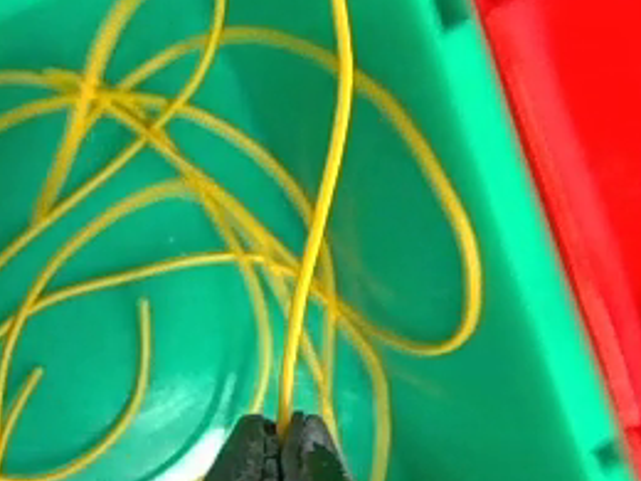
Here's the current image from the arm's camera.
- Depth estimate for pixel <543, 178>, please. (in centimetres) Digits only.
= 17.5
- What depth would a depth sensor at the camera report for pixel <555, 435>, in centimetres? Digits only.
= 18.4
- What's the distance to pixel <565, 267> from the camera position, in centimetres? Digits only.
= 18.0
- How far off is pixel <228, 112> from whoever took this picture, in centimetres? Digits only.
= 22.2
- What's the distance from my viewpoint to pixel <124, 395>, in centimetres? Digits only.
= 21.8
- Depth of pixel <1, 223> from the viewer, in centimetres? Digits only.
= 20.3
